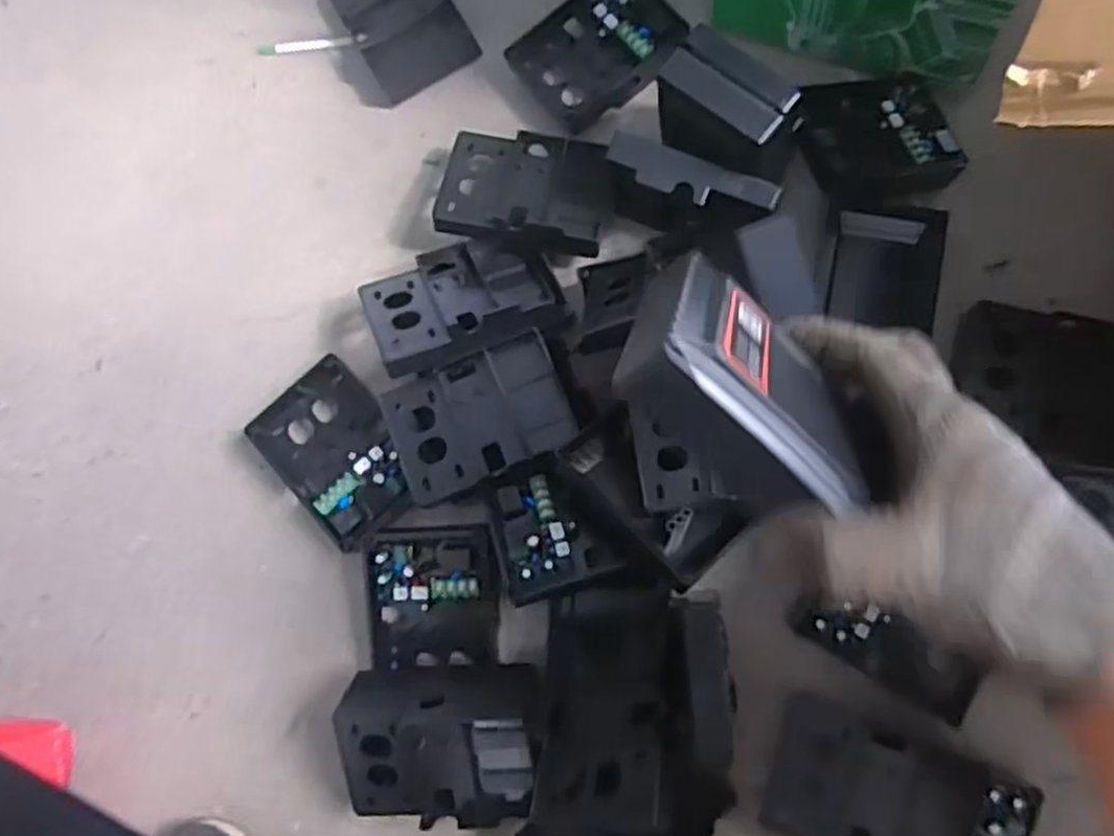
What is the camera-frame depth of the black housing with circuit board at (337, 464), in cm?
58.5
